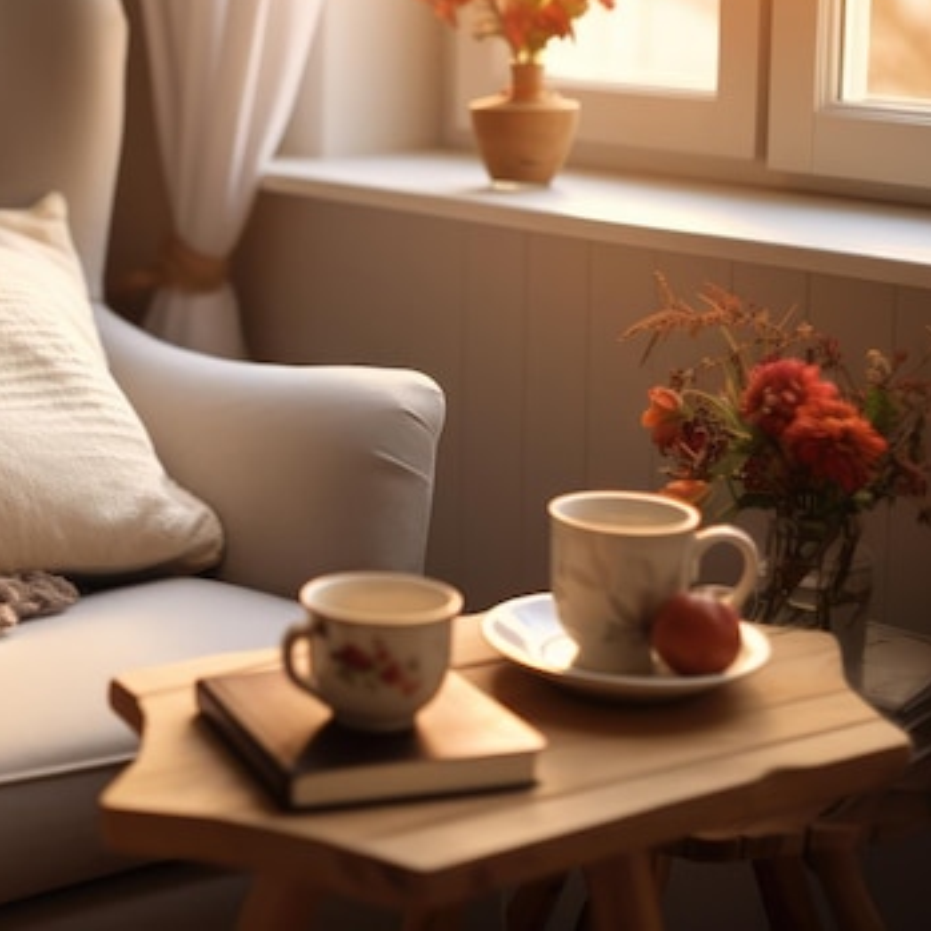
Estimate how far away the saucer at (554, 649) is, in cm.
141.9
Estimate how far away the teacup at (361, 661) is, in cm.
127.7
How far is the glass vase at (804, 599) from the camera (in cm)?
159.0
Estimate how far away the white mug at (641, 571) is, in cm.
138.4
